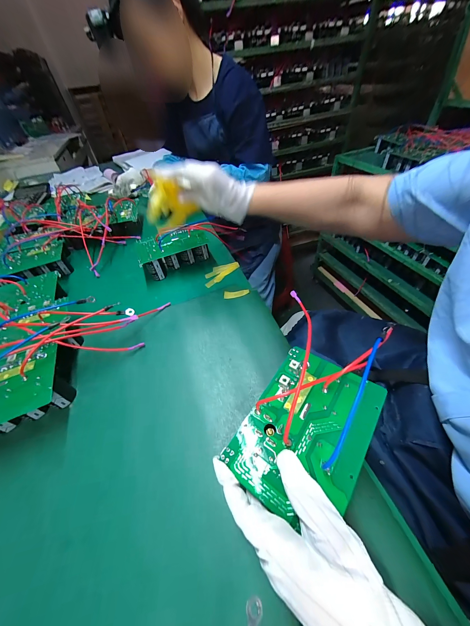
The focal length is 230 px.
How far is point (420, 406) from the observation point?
0.33 m

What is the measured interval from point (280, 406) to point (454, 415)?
0.18 m

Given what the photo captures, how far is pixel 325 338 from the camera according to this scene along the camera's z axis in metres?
0.51

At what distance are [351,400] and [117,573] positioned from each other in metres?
0.29

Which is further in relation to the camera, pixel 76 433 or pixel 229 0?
pixel 229 0

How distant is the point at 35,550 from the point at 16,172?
1535 mm

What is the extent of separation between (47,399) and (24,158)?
1502mm

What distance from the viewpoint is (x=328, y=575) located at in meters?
0.15

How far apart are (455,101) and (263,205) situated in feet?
4.17

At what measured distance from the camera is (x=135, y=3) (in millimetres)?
449

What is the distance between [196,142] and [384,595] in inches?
38.07

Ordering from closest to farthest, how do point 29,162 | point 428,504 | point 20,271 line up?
point 428,504 < point 20,271 < point 29,162

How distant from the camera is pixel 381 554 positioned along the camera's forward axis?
0.20 m

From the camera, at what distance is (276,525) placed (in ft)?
0.58

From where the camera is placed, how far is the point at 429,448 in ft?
0.96

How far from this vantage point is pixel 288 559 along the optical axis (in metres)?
0.16

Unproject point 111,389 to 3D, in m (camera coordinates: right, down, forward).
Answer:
(-0.185, 0.115, 0.348)

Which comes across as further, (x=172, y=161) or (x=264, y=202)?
(x=172, y=161)

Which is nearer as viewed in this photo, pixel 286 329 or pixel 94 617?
pixel 94 617

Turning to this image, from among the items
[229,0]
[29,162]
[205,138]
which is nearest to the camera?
[205,138]

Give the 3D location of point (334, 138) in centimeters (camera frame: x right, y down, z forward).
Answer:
(55.2, -96.6, 128.2)

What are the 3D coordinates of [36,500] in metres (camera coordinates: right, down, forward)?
(-0.232, 0.219, 0.270)

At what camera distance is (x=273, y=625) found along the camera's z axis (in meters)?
0.19
